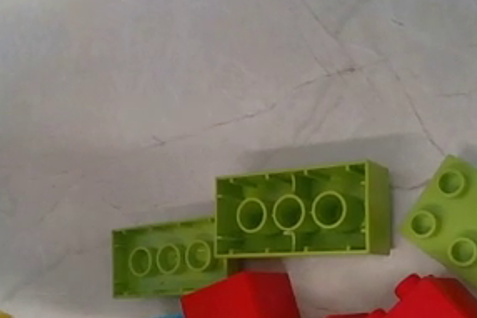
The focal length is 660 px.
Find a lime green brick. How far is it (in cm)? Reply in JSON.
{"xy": [164, 260], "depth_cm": 28.3}
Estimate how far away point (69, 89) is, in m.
0.34
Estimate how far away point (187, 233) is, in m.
0.28
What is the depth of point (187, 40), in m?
0.30
